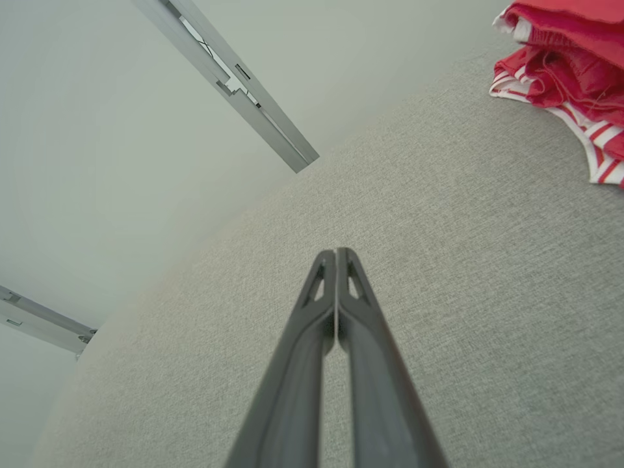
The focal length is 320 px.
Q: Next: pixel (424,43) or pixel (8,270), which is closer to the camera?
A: pixel (424,43)
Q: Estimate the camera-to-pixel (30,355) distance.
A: about 94.2 cm
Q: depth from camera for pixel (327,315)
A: about 7.9 cm
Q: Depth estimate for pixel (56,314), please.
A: about 108.9 cm
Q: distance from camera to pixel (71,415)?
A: about 45.4 cm
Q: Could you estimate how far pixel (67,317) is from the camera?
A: about 111.5 cm
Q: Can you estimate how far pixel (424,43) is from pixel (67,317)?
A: about 134.6 cm
